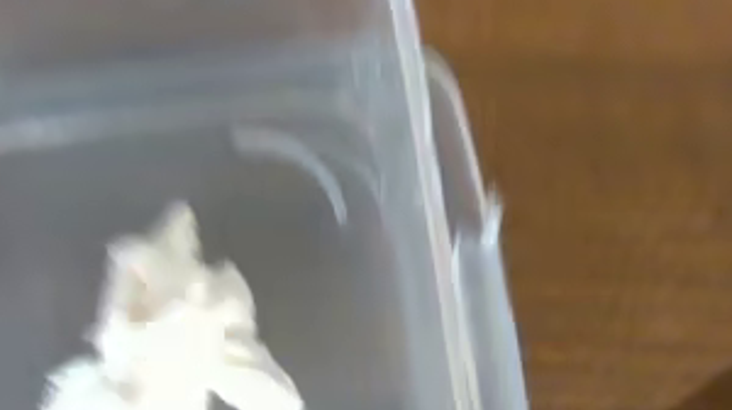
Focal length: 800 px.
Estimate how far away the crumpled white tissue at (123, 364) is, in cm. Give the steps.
True span ~ 6.3 cm
Edge pixels: (43, 403), (252, 303)
Span in pixels = sqrt((252 - 43)**2 + (403 - 303)**2) = 232 px
Depth = focal length * true span / span in pixels = 800 * 6.3 / 232 = 21.7 cm
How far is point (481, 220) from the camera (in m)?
0.227
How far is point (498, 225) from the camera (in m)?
0.227
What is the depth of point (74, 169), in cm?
22.8
